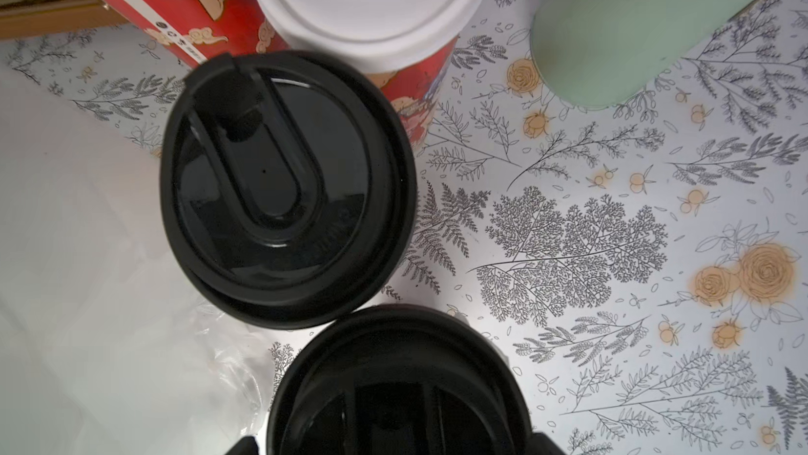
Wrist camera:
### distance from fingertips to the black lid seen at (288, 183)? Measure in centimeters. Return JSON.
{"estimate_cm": 8.0}

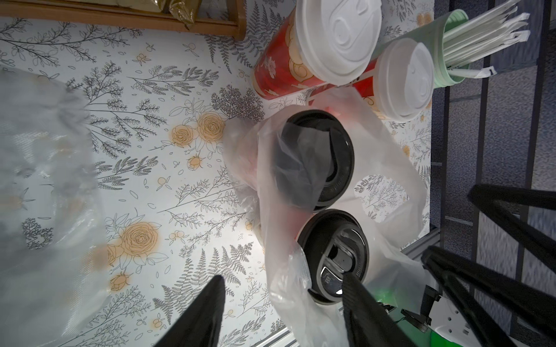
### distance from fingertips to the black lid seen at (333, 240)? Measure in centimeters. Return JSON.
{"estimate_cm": 9.5}

